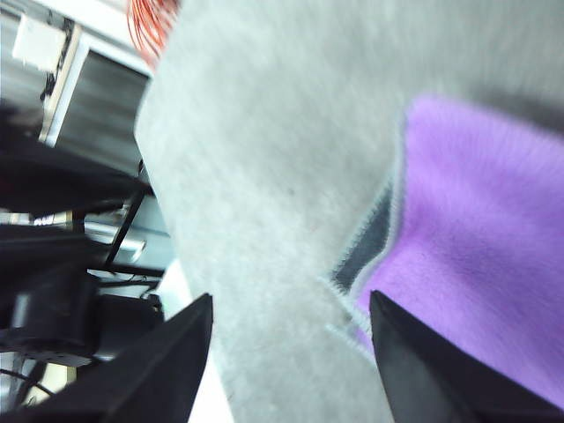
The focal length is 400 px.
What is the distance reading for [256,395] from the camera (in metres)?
0.270

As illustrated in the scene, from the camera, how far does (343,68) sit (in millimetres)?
275

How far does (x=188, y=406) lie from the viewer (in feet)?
0.333

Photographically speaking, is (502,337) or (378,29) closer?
(502,337)

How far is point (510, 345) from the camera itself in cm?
15.0

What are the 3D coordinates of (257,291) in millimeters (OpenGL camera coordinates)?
(-24, -60, -294)

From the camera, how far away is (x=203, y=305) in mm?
114

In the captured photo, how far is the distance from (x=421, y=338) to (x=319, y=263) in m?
0.158

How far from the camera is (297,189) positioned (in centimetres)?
28.4

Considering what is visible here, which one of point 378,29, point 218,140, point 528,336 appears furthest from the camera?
point 218,140

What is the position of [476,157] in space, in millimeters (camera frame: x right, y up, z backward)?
(73, 21, -156)

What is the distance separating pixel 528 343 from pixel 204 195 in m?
0.316

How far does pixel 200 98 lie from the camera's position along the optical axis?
1.526 feet

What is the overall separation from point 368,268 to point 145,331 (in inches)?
11.00

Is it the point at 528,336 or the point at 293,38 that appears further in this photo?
the point at 293,38

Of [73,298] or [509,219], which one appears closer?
[509,219]

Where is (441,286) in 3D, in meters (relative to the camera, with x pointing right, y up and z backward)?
(0.066, -0.033, -0.173)

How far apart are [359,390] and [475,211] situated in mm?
110

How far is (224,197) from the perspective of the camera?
36.7 centimetres

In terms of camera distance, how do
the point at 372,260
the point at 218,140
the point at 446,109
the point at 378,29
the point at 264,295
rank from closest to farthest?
the point at 446,109 < the point at 372,260 < the point at 378,29 < the point at 264,295 < the point at 218,140

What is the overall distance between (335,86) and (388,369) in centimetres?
21.4

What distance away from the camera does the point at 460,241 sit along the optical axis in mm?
169

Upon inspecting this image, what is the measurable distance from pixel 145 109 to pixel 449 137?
1.855 ft
